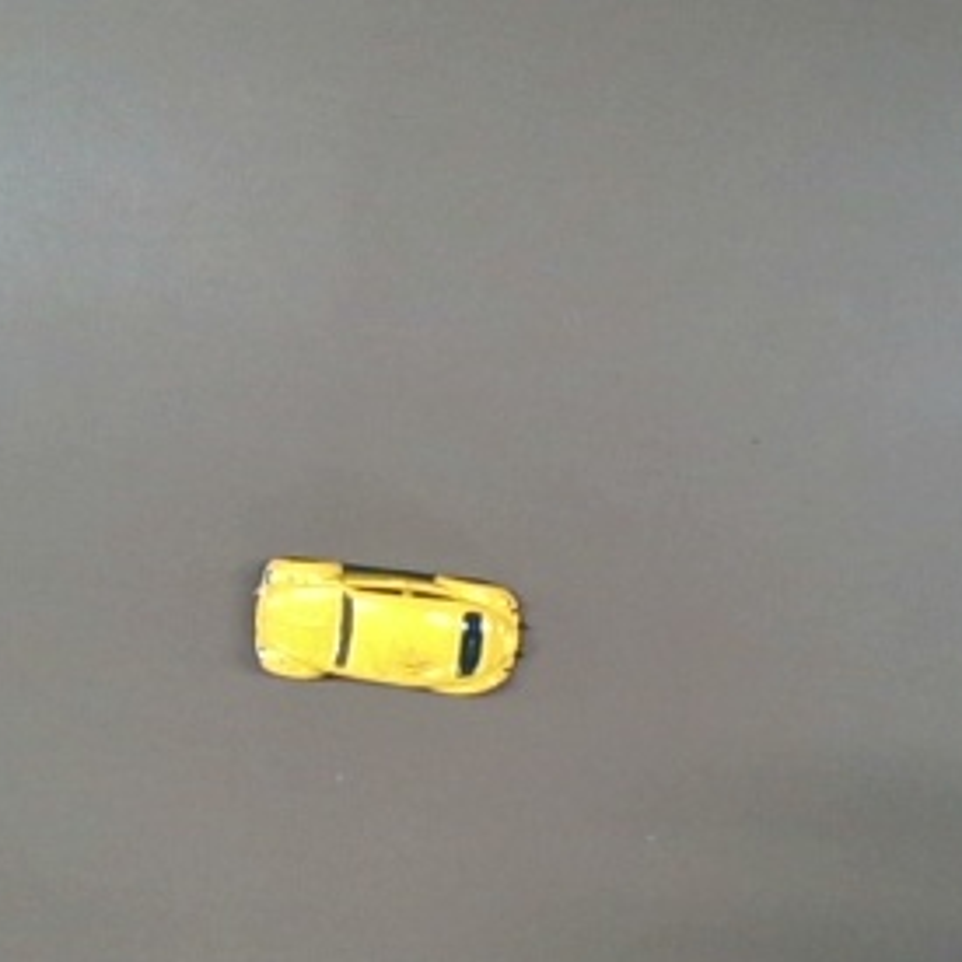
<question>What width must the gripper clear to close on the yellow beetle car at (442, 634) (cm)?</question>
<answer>Approximately 4.2 centimetres.</answer>
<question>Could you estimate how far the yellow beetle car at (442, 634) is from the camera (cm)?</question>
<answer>I'd say 52.5 centimetres.</answer>
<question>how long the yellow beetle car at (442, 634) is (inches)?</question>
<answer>4.1 inches, roughly.</answer>
